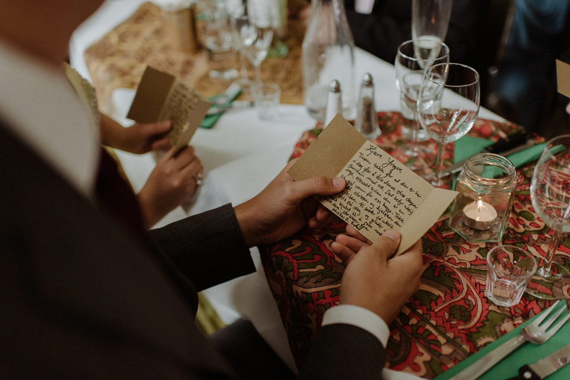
Report the depth value at the kraft paper card at pixel (371, 185).
a. 79.2 cm
b. 24.7 cm
c. 44.3 cm
d. 13.8 cm
a
Say how far the kraft paper card at pixel (371, 185) is from the wine glass at pixel (410, 90).
a. 11.6 cm
b. 25.0 cm
c. 2.5 cm
d. 5.4 cm
b
What's the camera's distance to the napkin on table at pixel (481, 144)?
a. 100.4 cm
b. 174.3 cm
c. 302.8 cm
d. 526.1 cm
a
Which is closest to the camera between the wine glass at pixel (410, 90) and the surface at (142, 292)?
a. the surface at (142, 292)
b. the wine glass at pixel (410, 90)
a
What distance is there between the surface at (278, 232) and the napkin on table at pixel (481, 144)?
a. 19.1 cm
b. 36.8 cm
b
